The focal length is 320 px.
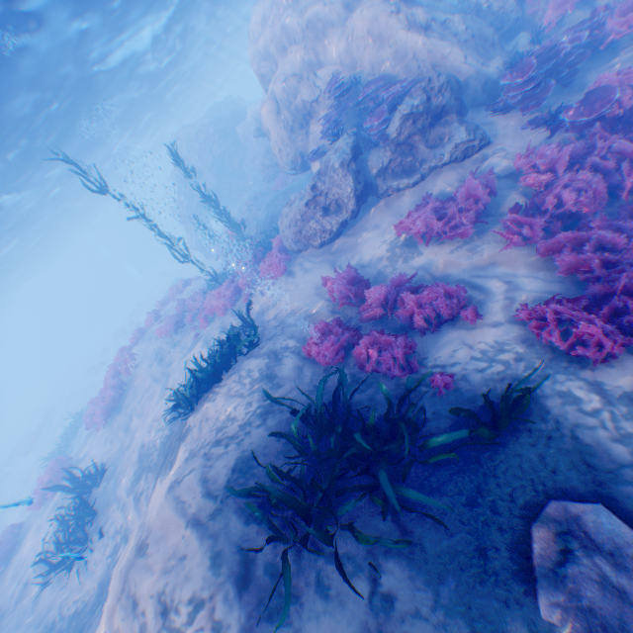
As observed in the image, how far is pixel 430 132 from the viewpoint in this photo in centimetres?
900

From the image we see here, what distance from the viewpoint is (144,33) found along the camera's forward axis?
666 inches

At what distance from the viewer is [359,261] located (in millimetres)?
9438

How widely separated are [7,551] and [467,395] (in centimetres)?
1950

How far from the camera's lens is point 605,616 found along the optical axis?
265 cm

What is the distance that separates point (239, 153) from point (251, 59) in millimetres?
12272

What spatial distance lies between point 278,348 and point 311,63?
12.4 meters

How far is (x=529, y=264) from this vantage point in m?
6.16

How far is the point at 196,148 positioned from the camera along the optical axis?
2911 cm

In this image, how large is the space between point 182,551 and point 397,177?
10307 millimetres

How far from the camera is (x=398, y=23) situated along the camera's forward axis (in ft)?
33.5

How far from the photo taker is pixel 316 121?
42.5ft

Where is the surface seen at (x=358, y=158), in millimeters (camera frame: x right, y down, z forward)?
(1351, -5070, 10172)

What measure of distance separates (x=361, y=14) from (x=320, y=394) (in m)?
12.9

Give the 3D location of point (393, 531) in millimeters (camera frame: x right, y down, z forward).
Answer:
(902, 2530, 3723)

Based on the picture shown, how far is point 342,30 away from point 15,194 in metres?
21.9

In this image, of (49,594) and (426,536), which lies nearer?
(426,536)

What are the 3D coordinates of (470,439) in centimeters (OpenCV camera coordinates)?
(207, 166, 425)

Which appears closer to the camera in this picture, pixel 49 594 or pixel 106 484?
pixel 49 594

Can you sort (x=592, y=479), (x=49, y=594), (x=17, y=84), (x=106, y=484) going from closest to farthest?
1. (x=592, y=479)
2. (x=49, y=594)
3. (x=106, y=484)
4. (x=17, y=84)

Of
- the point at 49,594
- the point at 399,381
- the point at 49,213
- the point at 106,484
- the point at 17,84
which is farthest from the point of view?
the point at 49,213

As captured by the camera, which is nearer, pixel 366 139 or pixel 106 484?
pixel 366 139

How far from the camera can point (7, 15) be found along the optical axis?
9.58m
